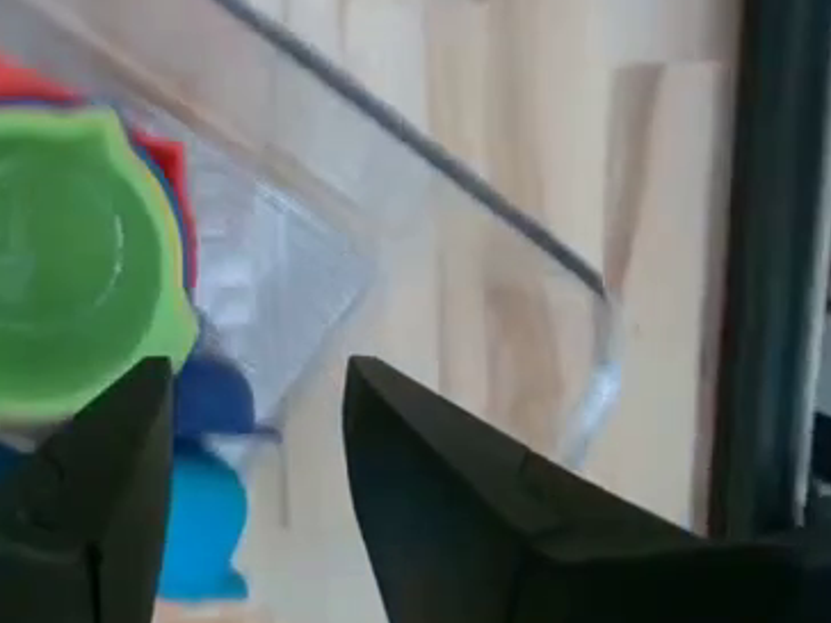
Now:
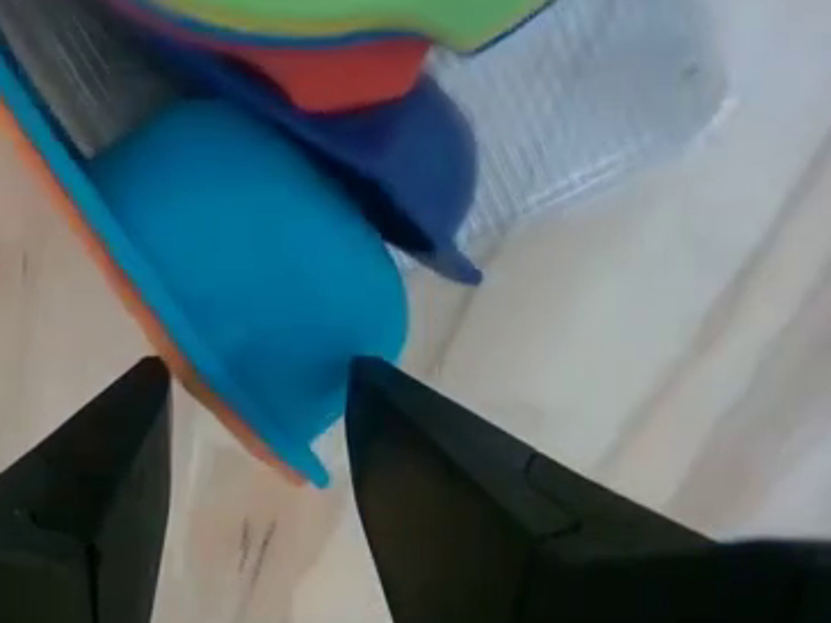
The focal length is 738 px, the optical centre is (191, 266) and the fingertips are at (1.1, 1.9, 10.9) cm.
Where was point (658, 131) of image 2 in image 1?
[348, 296]
